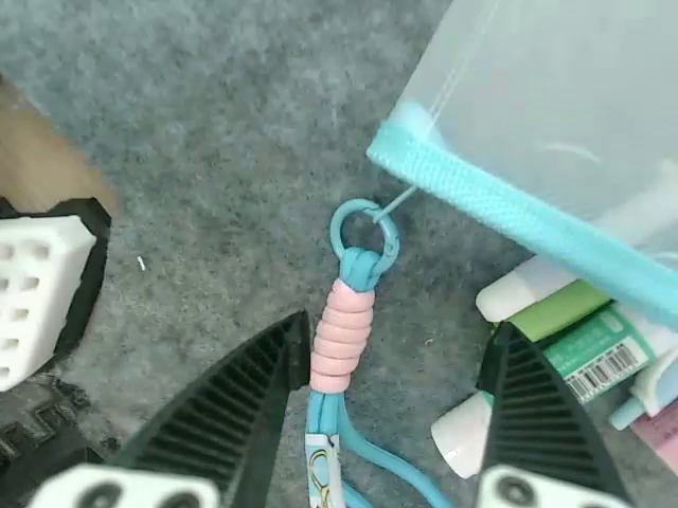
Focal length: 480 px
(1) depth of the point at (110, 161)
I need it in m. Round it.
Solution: 0.14 meters
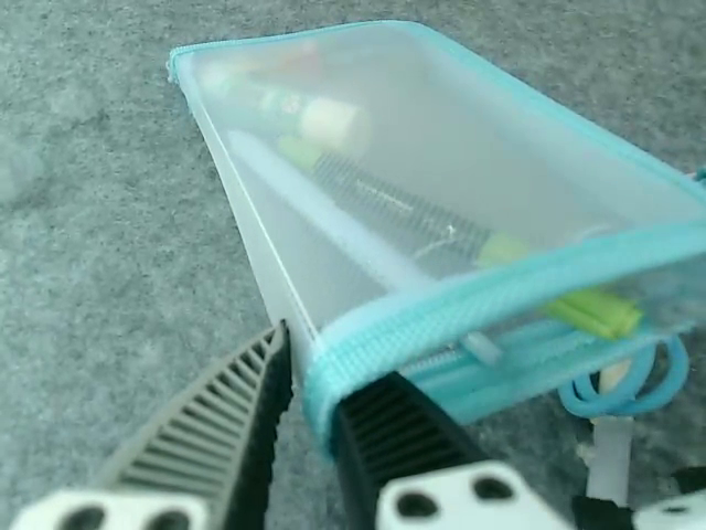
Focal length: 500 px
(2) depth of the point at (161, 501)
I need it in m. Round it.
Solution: 0.07 meters
